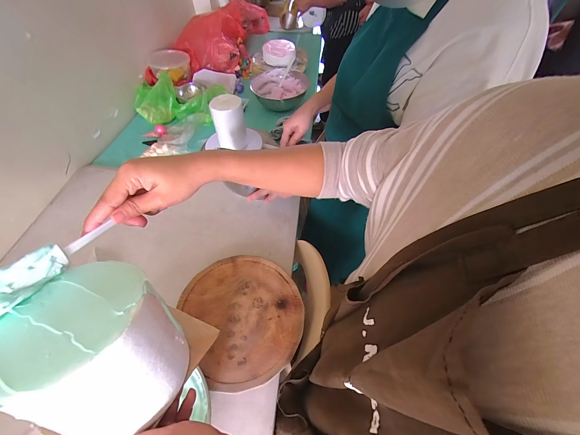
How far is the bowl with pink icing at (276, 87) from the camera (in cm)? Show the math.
Edges: (250, 86), (308, 86)
Physical size ≈ 24.4 cm
Apparent size = 308 − 250 = 58 px
Focal length ≈ 250 px
Depth = focal length × physical size ÷ apparent size = 250 × 24.4 ÷ 58 = 105.2 cm
